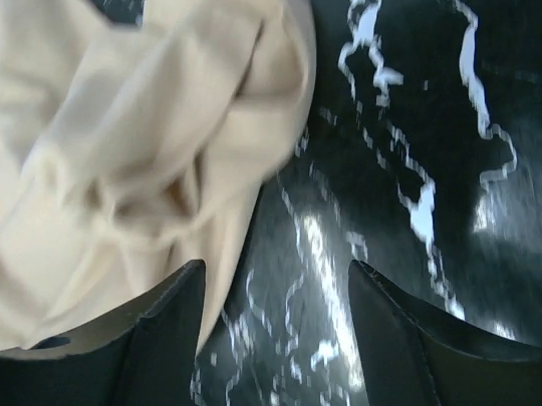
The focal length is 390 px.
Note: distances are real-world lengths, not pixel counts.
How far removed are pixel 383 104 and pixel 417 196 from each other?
0.158 ft

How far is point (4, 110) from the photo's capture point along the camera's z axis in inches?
10.58

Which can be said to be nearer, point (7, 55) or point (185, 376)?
point (185, 376)

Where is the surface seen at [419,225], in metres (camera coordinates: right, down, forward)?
(0.074, 0.011, 0.195)

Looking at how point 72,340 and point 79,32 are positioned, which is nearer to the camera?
point 72,340

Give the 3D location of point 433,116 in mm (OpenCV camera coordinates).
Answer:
(76, -41, 185)

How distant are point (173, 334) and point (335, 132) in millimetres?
136

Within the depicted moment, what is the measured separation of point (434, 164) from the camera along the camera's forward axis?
0.617 feet

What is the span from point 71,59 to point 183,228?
0.138 meters

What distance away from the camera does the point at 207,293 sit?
246 mm

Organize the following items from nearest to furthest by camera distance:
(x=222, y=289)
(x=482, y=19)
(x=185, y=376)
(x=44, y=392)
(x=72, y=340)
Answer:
1. (x=44, y=392)
2. (x=72, y=340)
3. (x=185, y=376)
4. (x=482, y=19)
5. (x=222, y=289)

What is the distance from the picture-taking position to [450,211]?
18.8 cm

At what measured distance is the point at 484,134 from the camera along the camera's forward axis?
0.581 ft

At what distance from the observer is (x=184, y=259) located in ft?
0.800

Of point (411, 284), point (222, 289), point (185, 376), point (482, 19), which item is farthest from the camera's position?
point (222, 289)

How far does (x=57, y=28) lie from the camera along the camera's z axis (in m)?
0.255

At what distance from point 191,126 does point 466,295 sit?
16.2 centimetres

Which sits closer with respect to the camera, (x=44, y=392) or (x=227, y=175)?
(x=44, y=392)

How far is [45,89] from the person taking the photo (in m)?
0.264

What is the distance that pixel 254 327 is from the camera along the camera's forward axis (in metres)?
0.246

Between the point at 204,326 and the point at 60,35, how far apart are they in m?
0.208

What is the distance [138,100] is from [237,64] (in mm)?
52

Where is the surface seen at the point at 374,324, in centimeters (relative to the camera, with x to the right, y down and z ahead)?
(3.0, 3.5, 11.1)
